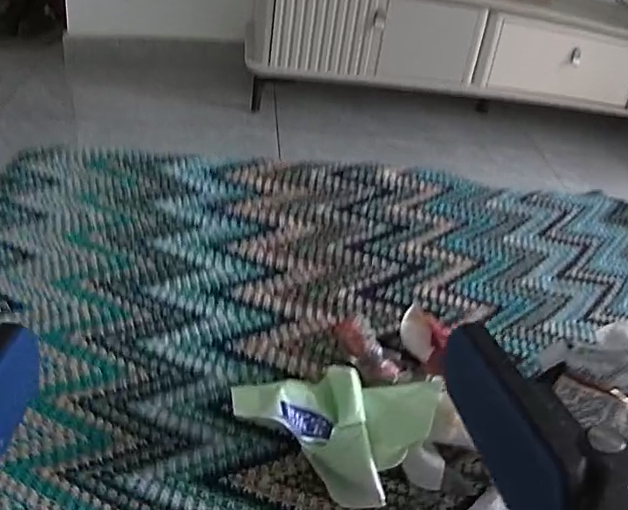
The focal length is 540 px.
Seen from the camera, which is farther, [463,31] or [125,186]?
[463,31]

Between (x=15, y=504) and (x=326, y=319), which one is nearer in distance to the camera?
(x=15, y=504)

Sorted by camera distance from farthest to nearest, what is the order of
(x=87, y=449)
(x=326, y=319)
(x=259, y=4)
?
(x=259, y=4) → (x=326, y=319) → (x=87, y=449)

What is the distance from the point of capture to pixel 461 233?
0.408 meters

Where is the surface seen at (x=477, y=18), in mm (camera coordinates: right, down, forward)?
(456, -614, 1306)

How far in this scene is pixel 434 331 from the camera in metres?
0.307

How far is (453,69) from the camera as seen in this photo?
141.3cm

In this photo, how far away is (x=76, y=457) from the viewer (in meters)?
0.239

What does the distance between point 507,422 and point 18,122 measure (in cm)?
148.6

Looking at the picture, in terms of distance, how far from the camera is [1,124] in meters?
1.258

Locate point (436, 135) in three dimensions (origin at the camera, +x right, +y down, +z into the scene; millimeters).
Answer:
(352, -327, 1477)

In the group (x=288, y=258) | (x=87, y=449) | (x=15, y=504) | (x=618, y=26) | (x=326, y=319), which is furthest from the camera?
(x=618, y=26)

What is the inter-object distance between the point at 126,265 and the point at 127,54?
4.771 ft

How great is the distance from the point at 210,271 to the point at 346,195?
0.130m

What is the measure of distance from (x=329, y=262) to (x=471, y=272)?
104 millimetres

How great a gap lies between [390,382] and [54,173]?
30.1 centimetres

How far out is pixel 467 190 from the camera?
1.473ft

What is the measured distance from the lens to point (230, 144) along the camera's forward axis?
129.7cm

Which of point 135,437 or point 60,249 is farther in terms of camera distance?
point 60,249

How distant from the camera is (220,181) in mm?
408

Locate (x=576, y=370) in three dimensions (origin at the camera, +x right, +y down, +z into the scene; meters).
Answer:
(0.151, 0.070, 0.281)

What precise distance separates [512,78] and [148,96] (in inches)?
41.82

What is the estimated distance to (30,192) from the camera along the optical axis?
1.220 feet
